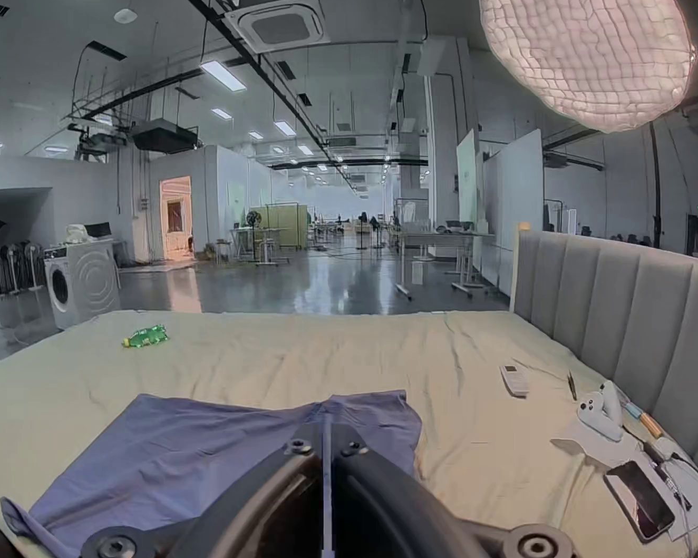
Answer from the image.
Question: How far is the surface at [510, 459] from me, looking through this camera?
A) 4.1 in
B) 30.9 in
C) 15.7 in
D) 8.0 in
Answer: C) 15.7 in

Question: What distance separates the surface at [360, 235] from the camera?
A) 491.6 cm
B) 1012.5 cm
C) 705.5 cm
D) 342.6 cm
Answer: C) 705.5 cm

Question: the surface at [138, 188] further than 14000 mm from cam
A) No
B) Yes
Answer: A) No

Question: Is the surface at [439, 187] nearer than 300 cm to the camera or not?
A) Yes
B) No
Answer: B) No

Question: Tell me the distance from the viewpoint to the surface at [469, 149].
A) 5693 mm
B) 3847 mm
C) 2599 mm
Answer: B) 3847 mm

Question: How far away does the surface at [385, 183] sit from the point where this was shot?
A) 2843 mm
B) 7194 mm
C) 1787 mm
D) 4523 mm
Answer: B) 7194 mm

